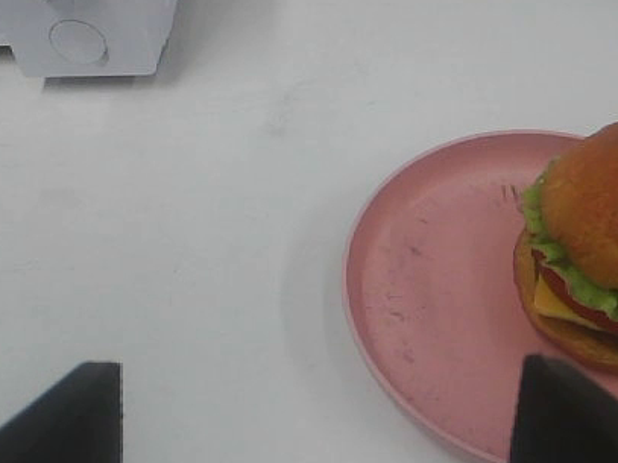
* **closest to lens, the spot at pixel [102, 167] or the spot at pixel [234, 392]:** The spot at pixel [234, 392].
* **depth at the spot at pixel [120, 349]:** 400 mm.
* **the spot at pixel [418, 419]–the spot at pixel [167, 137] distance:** 253 mm.
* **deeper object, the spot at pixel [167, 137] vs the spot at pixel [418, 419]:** The spot at pixel [167, 137].
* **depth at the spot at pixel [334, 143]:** 488 mm.
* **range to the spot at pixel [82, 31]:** 479 mm.
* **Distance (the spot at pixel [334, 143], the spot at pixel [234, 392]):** 182 mm.
